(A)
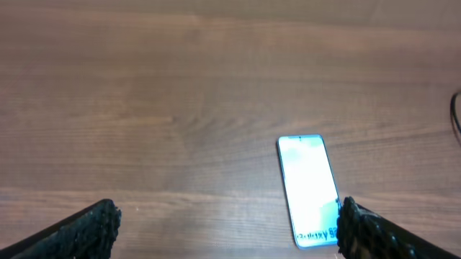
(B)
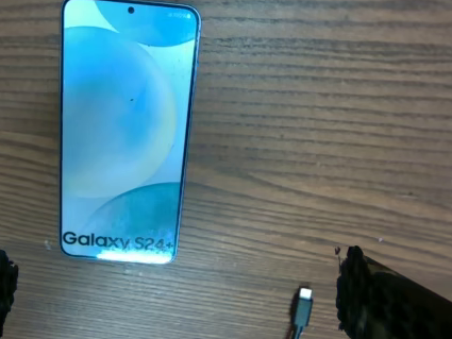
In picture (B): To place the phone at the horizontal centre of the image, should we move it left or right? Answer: right
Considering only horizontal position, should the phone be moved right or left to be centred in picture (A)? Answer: left
